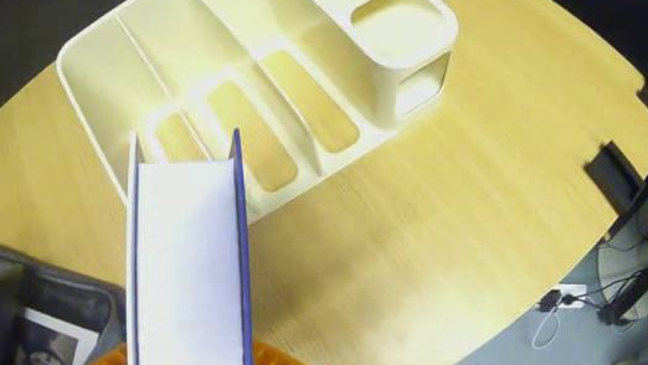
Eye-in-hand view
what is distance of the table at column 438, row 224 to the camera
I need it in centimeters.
38.2 centimeters.
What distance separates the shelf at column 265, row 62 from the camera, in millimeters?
The shelf at column 265, row 62 sits about 480 millimeters away.
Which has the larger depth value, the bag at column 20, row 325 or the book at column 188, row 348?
It's the bag.
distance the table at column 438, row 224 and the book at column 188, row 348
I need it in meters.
approx 0.319 meters
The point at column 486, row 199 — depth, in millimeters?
Maybe 386 millimeters.
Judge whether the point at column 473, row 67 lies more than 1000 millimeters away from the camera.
Nope.
